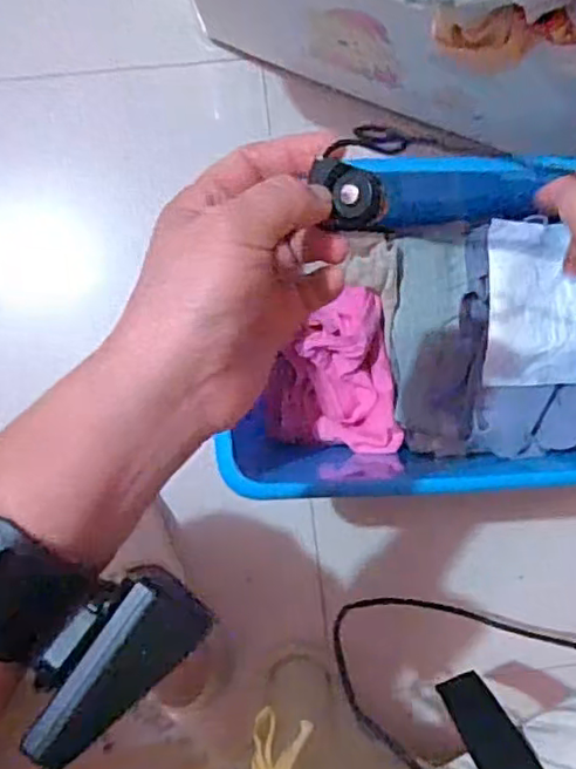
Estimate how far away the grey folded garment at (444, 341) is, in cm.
57.6
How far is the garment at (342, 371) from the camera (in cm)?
60.4
